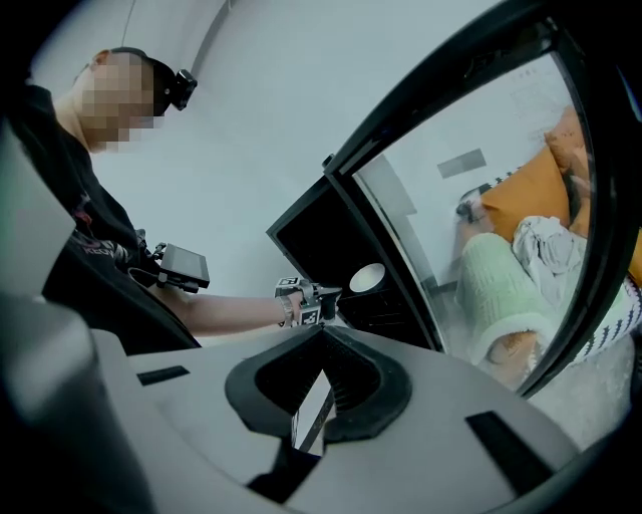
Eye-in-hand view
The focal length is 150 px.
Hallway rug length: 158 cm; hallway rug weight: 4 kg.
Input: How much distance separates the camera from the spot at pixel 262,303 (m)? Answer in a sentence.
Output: The depth is 0.313 metres.
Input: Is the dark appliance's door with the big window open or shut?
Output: The door is swung open.
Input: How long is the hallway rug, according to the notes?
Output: 158 cm
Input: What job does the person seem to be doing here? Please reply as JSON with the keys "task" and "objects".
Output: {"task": "reaching toward a dark appliance with its door open, perhaps to put in or take out a white round item", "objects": ["dark appliance", "white round item"]}
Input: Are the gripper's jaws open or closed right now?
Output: I can't tell for sure
